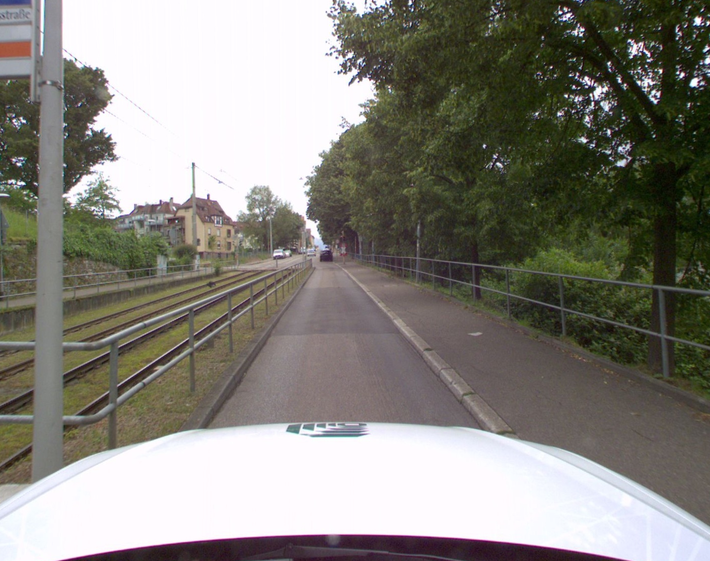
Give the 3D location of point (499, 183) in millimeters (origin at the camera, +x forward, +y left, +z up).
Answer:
(12398, -3555, 2404)

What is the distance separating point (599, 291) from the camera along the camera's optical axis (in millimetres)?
15567

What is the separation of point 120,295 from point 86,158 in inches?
584

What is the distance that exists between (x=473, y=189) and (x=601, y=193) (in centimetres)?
517

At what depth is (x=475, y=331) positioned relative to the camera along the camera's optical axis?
817 cm

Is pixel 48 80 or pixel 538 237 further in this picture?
pixel 538 237

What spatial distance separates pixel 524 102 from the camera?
19.6 feet

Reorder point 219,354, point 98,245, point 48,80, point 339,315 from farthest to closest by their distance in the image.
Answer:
point 98,245, point 339,315, point 219,354, point 48,80

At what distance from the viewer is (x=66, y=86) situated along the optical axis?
8.23 feet

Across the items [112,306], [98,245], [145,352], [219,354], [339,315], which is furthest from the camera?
[98,245]

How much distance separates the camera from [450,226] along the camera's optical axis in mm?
12352

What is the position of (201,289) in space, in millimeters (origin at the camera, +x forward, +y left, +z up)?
(29468, 9417, -505)

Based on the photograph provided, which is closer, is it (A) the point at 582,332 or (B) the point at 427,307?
(B) the point at 427,307

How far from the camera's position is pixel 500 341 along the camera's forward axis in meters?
7.29

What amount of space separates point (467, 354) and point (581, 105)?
3880 mm

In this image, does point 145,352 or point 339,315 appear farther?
point 145,352

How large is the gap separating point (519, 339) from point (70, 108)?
21.1 ft

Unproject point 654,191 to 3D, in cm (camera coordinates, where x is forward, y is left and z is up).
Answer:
(634, -370, 111)

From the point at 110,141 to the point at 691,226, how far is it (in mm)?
34625

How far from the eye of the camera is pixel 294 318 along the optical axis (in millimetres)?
10724

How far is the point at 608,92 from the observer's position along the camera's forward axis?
6.45 metres

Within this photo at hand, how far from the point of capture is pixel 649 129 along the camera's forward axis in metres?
5.58

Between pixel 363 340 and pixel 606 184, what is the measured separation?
4.35m
